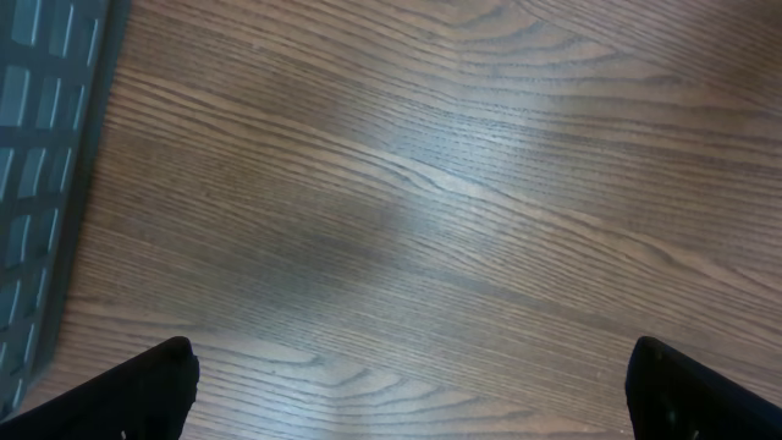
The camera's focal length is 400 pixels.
Q: Relative to my fingertips, how far to the side is the grey slatted bin at (61,34)? Measure in millimetres. No need to be exact.
A: left: 160
Q: From the fingertips, how far forward (along the gripper axis) is the grey slatted bin at (61,34)? Measure in millimetres. No need to be exact.
A: 139
